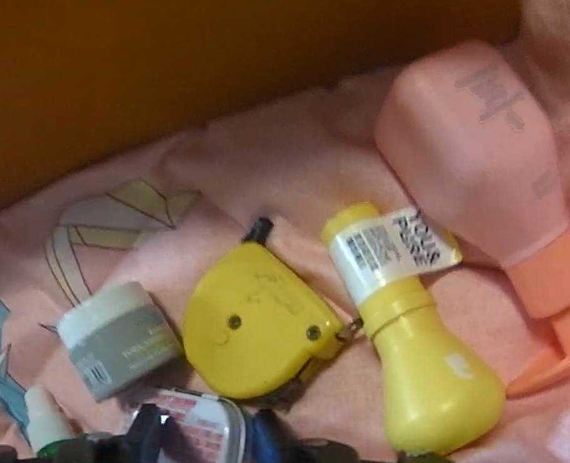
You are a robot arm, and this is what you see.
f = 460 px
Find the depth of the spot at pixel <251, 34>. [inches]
The range from the camera to the spot at pixel <251, 34> is 5.7 inches.
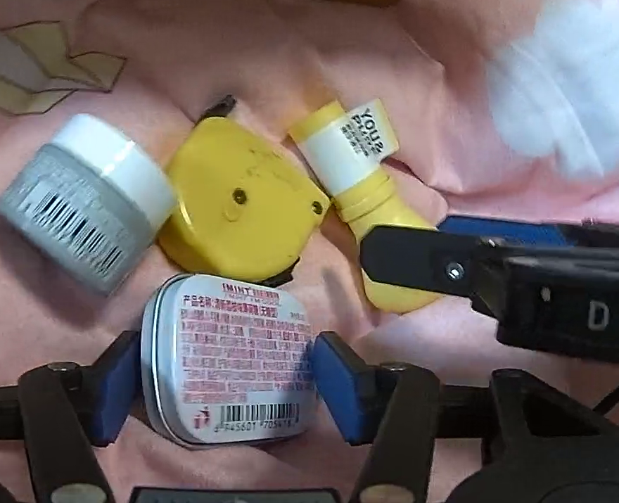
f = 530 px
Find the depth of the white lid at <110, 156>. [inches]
The range from the camera to the white lid at <110, 156> is 4.7 inches.
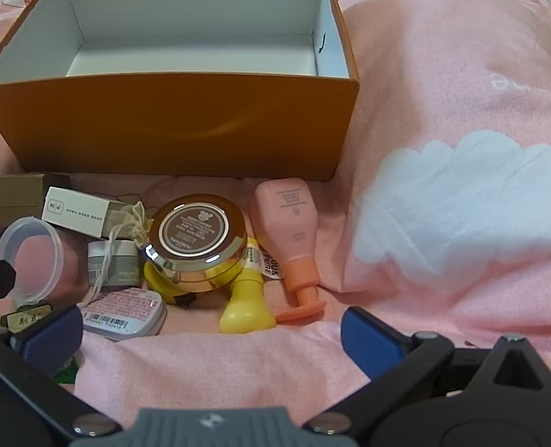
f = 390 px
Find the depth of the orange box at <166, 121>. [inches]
The range from the camera to the orange box at <166, 121> is 11.1 inches.
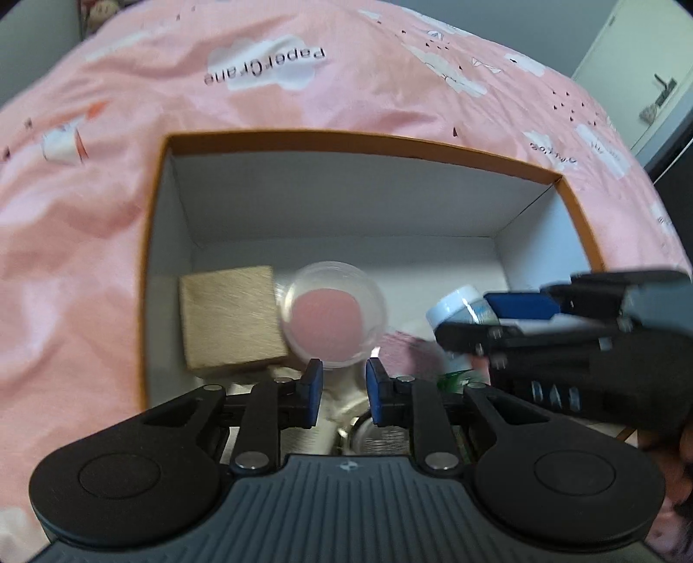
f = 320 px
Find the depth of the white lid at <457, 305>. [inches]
The range from the camera to the white lid at <457, 305> is 7.2 inches.
